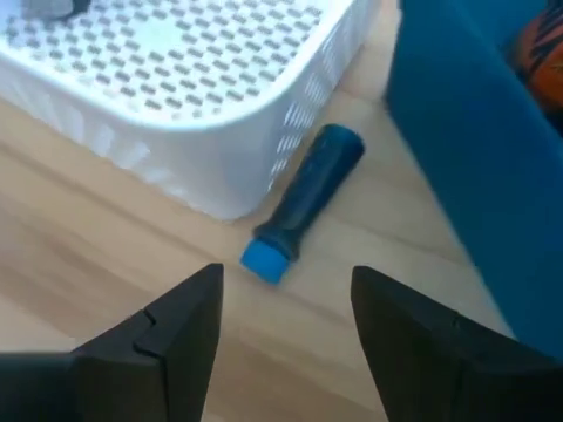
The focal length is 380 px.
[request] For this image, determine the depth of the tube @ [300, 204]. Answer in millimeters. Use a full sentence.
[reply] The tube @ [300, 204] sits 147 millimeters from the camera.
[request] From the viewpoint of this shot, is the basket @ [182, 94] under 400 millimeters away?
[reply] Yes
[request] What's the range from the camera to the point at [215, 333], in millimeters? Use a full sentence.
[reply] Along the camera's viewing axis, the point at [215, 333] is 93 millimeters out.
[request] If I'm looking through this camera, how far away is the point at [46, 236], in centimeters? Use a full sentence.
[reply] From the lens, the point at [46, 236] is about 14.8 centimeters away.
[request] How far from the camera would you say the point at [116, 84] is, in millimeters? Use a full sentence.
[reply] The distance from the camera to the point at [116, 84] is 169 millimeters.
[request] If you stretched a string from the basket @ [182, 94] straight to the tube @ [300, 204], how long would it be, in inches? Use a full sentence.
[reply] Between the basket @ [182, 94] and the tube @ [300, 204], the distance is 2.9 inches.
